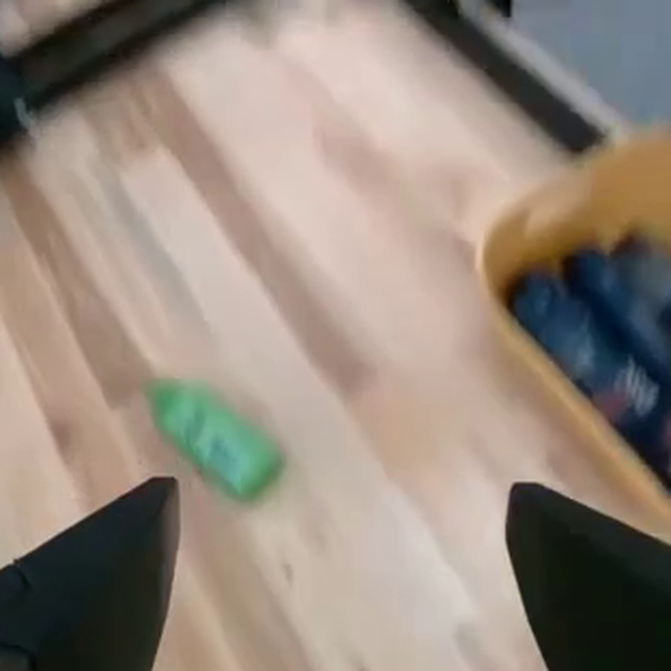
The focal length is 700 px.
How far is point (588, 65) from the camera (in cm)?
161.2
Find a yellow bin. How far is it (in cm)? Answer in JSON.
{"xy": [667, 183], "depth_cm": 40.1}
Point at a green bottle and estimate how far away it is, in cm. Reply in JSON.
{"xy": [222, 441], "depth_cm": 42.2}
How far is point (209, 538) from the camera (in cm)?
42.6
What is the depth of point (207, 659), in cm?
39.8
